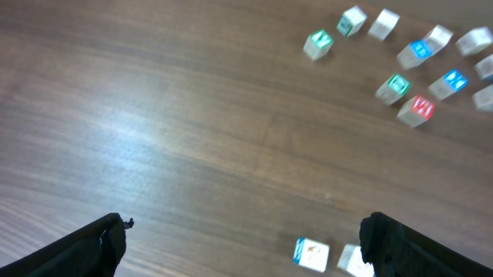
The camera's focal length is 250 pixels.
Lining my fingers up with the small wooden cube @ [414, 114] takes a sideways move of 24.8 cm to the right.
The fingertips would draw even with the small wooden cube @ [414, 114] after a forward move of 27.5 cm.
